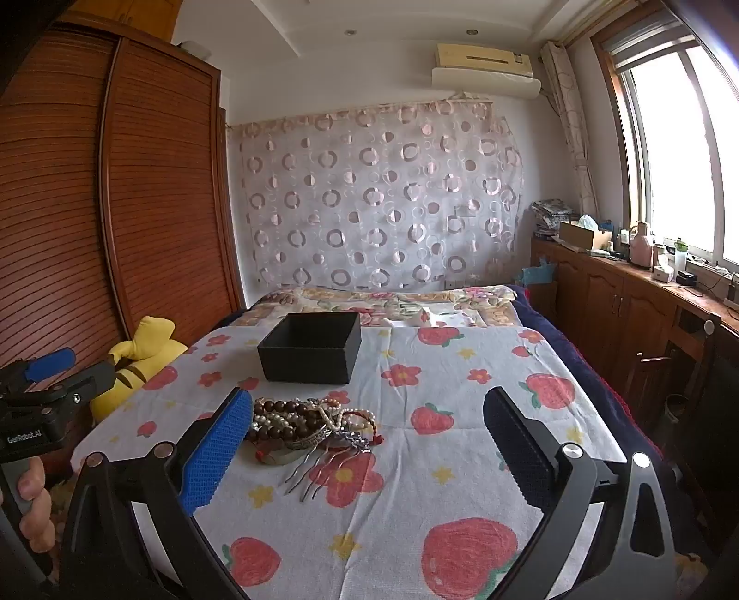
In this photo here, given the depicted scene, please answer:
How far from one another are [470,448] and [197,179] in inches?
55.76

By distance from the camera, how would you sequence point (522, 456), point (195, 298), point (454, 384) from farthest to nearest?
point (195, 298) > point (454, 384) > point (522, 456)

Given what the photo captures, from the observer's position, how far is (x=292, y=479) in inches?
9.09

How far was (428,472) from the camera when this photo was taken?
0.231 meters

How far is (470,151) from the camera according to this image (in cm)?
181.5

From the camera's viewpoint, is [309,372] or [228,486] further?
[309,372]

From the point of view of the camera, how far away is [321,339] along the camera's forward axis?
0.483m

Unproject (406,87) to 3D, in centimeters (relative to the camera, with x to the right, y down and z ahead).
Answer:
(29.6, -173.8, 169.6)

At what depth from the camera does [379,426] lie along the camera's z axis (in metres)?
0.298

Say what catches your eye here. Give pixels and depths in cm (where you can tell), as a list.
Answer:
- wooden counter (646, 295)
- metal hair comb (323, 464): 24.9 cm

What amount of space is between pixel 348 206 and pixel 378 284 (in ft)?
2.165

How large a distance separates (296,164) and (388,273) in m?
1.153

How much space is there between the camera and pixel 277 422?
28.7 centimetres

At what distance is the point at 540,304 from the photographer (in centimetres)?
166.9

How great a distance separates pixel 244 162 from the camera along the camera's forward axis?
78.81 inches

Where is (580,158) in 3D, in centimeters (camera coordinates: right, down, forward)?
(153.9, -110.5, 140.4)

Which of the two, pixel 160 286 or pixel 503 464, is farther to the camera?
pixel 160 286

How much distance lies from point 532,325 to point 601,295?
2.009ft
